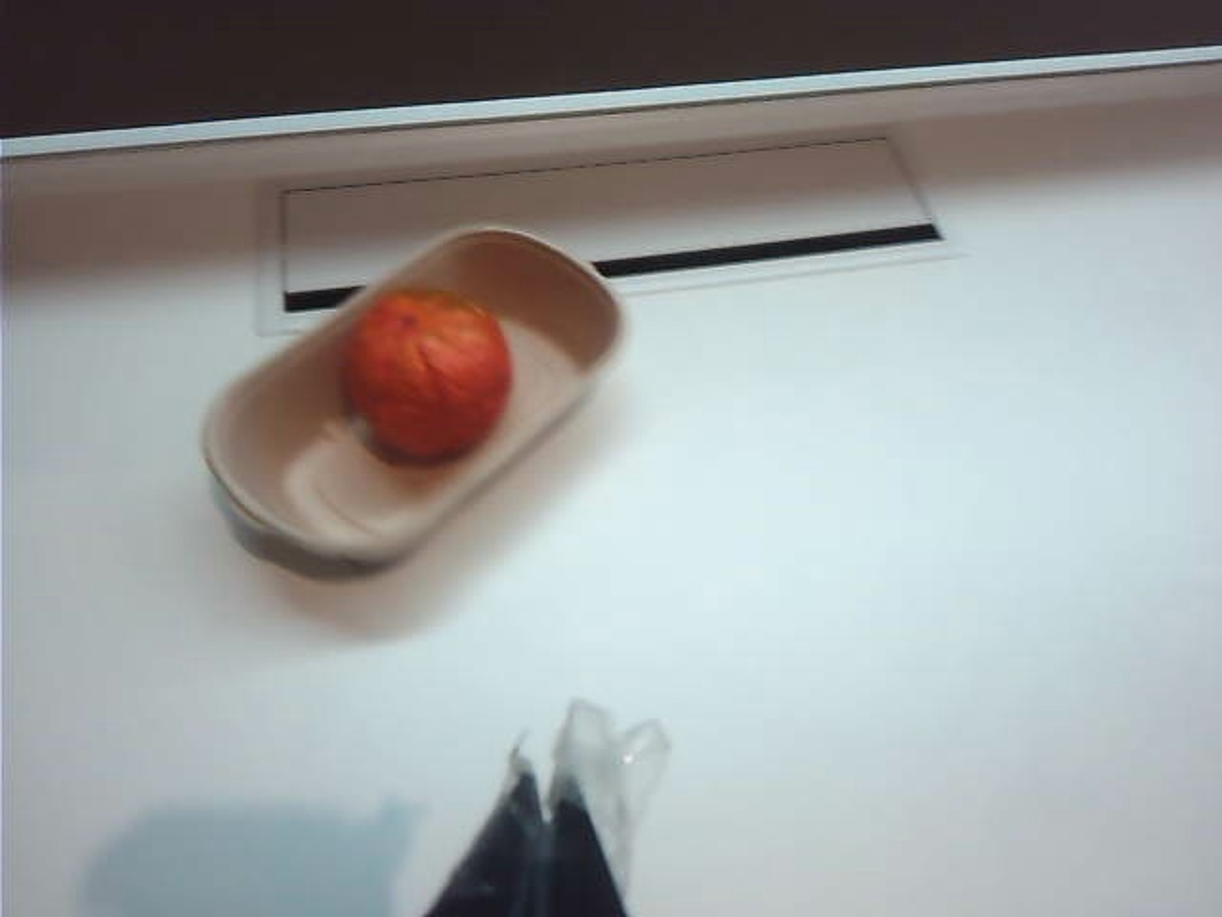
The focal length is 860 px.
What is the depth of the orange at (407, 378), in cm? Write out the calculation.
Actual span ≈ 7.1 cm
Opposite edges: (342, 378), (512, 378)
Span in pixels = 512 − 342 = 170 px
Depth = focal length × actual span / span in pixels = 860 × 7.1 / 170 = 35.9 cm
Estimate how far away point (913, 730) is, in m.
0.350
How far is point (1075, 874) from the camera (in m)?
0.325
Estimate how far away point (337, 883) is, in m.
0.308
